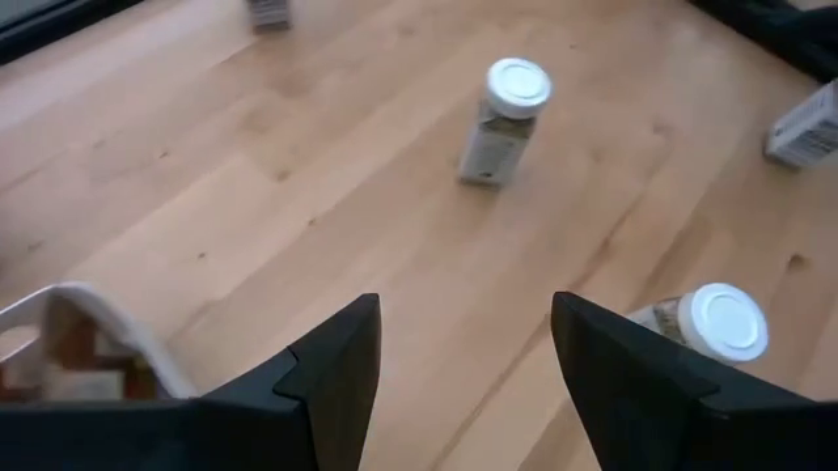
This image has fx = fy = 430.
Is the small brown crinkled packet seen at 80,353 still farther away than 18 centimeters along the line the tool tip is pointing? True or false?
false
sideways + vertical offset from gripper axis to the small brown crinkled packet seen at 80,353
Measure in cm.
19.0 to the left; 7.6 down
Camera frame question: should the TCP go up or down to point at the white-lidded spice jar seen at 519,87?
up
If the end effector travels 9.5 centimeters straight along where it's pointed, does it stop short of the white-lidded spice jar seen at 519,87? True or false?
true
How much do the fingers need to go left or right to get in line with the white-lidded spice jar seen at 519,87, in cm?
5.6 to the right
